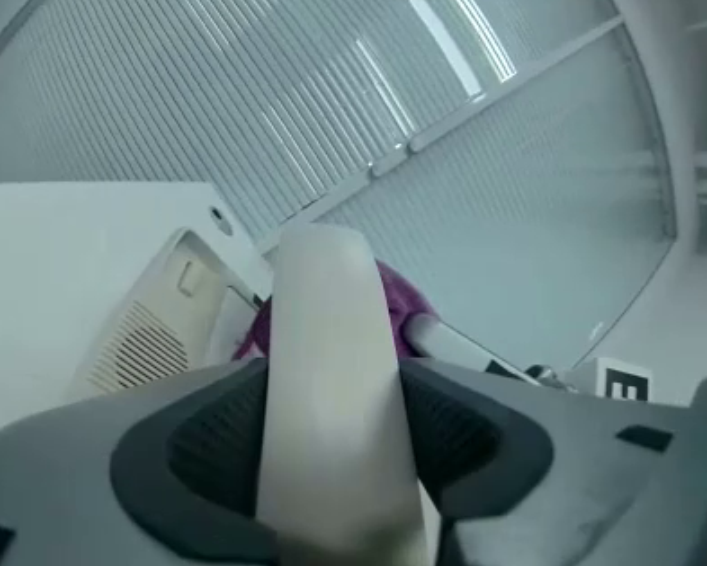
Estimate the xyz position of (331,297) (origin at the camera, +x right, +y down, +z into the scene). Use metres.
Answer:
(-0.008, 0.006, 0.104)

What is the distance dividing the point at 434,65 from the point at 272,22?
1.340 feet

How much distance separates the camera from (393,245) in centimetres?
66.9

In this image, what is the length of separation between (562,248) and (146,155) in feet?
4.02

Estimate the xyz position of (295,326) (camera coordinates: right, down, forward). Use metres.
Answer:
(-0.021, 0.016, 0.099)

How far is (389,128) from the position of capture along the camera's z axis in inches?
22.13

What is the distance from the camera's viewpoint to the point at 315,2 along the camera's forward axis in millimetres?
423

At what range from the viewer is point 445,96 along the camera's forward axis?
55.5 cm

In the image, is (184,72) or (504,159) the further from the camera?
(504,159)

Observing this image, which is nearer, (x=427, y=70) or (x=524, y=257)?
(x=427, y=70)

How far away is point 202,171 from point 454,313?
754 millimetres

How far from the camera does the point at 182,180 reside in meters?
0.52

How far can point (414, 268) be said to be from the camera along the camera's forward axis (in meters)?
0.70

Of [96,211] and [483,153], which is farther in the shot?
[483,153]

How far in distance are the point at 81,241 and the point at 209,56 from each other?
565 mm

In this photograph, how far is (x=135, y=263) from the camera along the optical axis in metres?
0.21

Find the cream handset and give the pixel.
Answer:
[321,306]

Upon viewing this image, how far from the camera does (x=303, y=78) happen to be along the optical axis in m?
0.49
